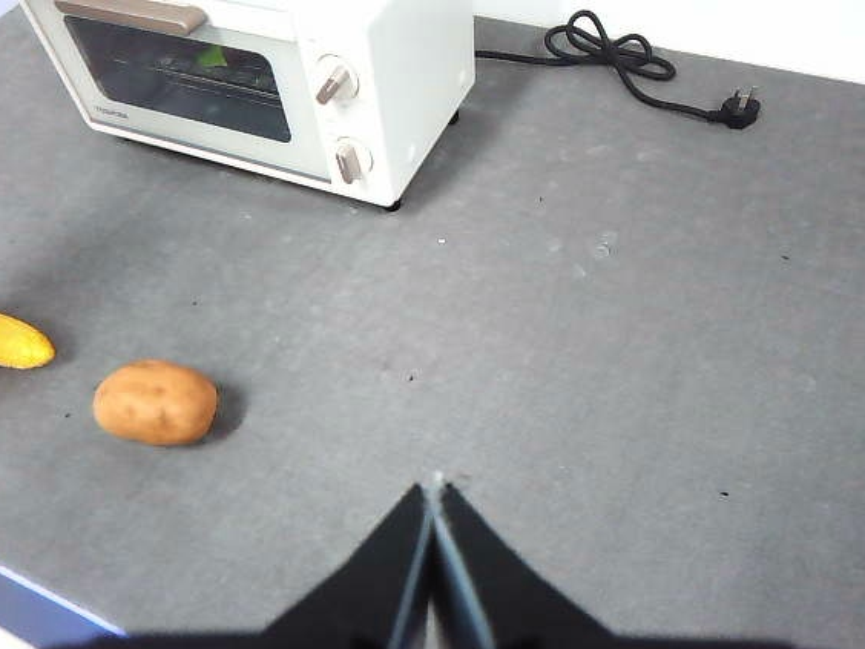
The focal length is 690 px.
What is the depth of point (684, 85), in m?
0.772
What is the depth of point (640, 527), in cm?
48.5
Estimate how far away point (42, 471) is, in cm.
53.5
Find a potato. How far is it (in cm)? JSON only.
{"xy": [155, 402], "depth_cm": 50.3}
